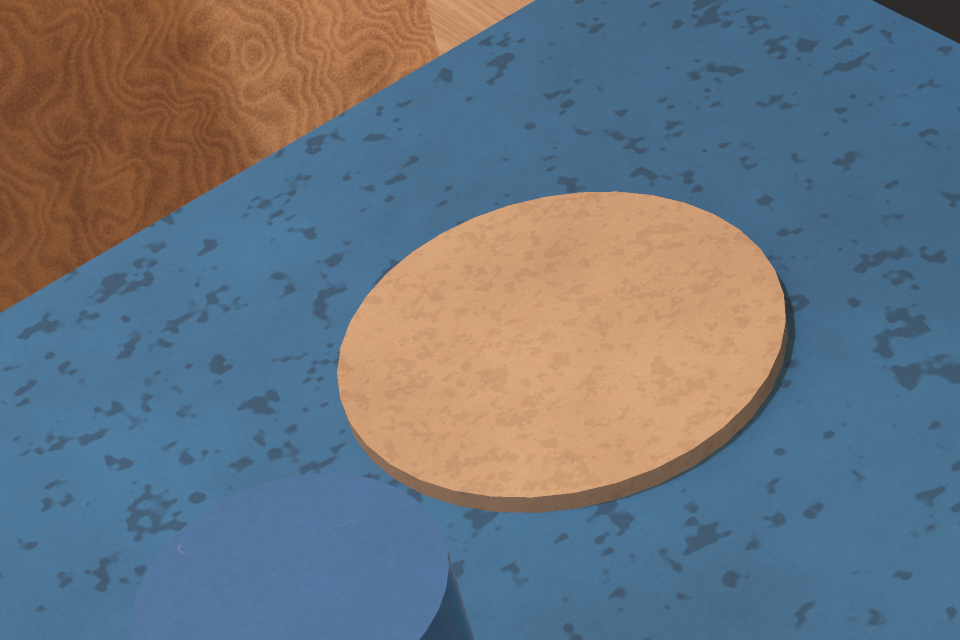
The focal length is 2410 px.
[INFO] the coaster at [563, 352] distance from lens: 45.9 cm
[INFO] pixel [608, 317] depth from viewpoint: 46.4 cm
[INFO] pixel [909, 180] distance from lens: 48.4 cm
